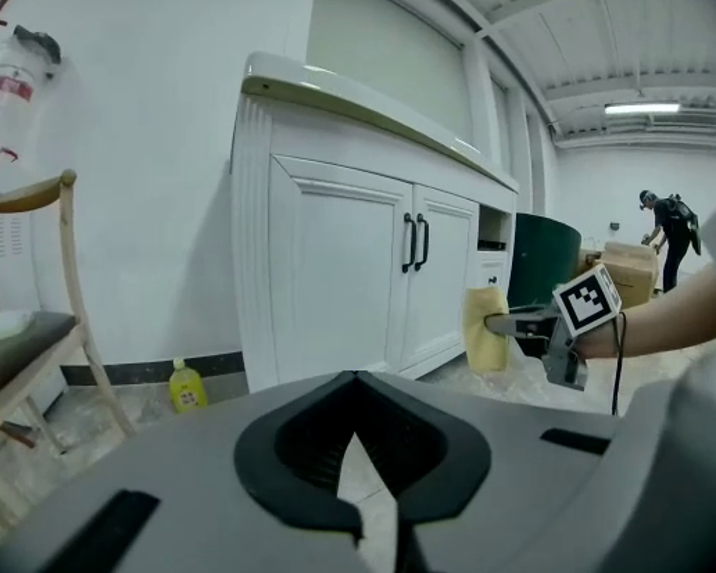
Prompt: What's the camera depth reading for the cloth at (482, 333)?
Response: Roughly 333 millimetres.

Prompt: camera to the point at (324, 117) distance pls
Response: Roughly 269 millimetres.

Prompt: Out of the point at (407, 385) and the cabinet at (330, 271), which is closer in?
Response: The point at (407, 385).

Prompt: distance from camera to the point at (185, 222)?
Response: Roughly 549 millimetres.

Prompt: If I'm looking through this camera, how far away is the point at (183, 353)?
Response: Roughly 631 millimetres.

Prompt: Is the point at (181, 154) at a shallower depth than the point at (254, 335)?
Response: No.

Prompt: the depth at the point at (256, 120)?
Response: Roughly 220 millimetres.

